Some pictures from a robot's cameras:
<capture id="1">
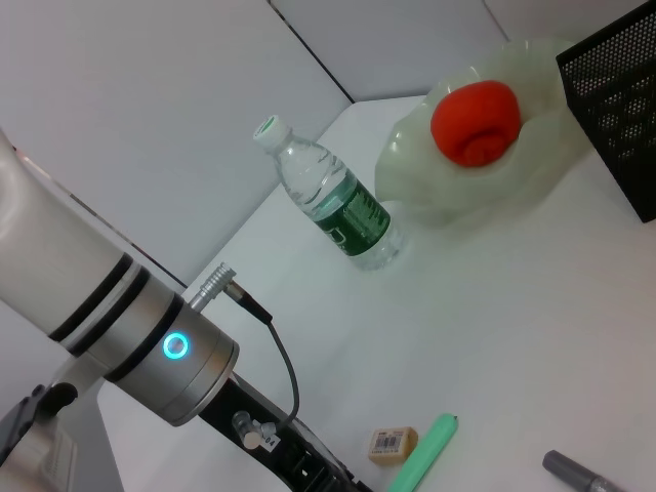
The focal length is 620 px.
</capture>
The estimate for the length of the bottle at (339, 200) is 0.18m.
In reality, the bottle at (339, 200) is 0.06m wide.
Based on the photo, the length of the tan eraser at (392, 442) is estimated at 0.03m.
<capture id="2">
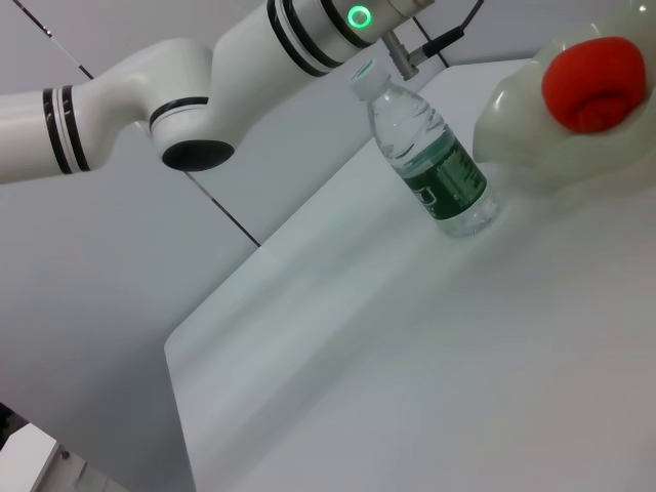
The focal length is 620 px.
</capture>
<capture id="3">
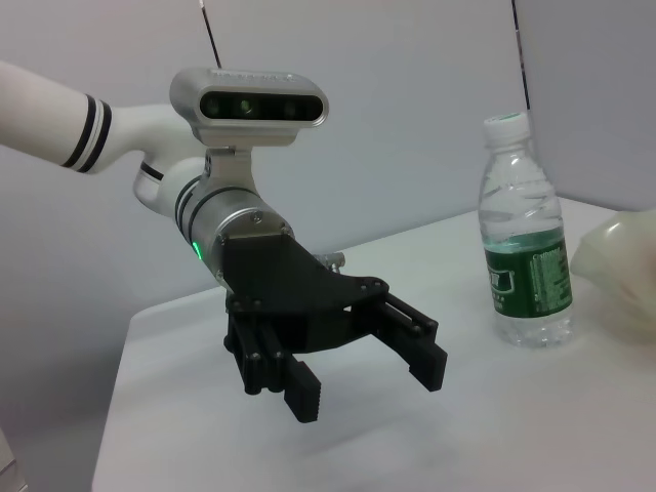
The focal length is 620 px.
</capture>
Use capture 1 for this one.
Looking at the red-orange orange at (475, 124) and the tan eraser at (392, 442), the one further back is the red-orange orange.
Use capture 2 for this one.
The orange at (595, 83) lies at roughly 0.53m from the camera.
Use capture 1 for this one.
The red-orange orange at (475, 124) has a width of 0.08m.
